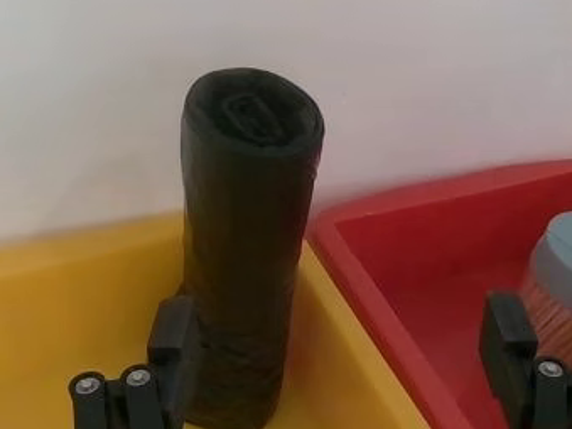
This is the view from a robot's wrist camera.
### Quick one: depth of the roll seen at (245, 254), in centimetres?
22.2

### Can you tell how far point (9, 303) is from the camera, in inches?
11.1

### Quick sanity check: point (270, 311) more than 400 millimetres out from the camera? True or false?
False.

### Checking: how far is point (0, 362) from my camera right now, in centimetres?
29.8

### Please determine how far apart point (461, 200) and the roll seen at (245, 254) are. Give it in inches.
6.7

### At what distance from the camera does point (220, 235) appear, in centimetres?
22.0

